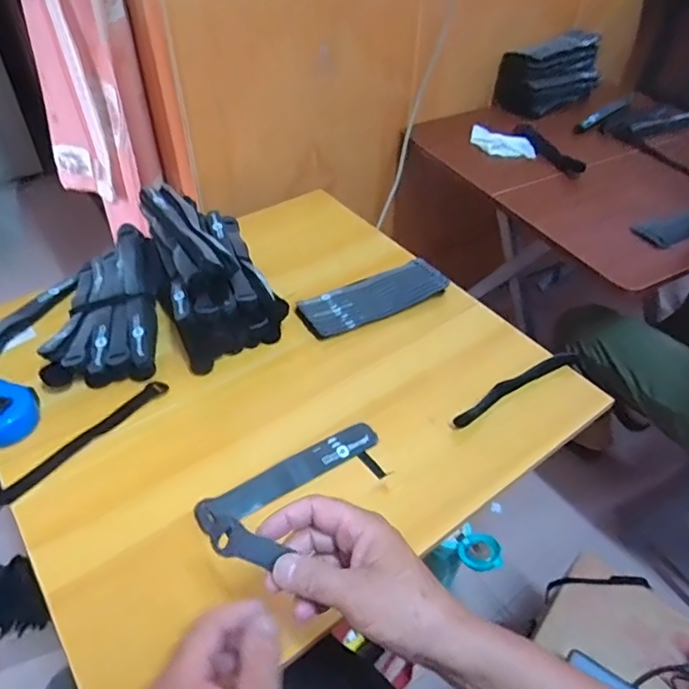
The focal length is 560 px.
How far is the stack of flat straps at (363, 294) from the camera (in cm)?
75.5
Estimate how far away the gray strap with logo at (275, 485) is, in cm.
57.1
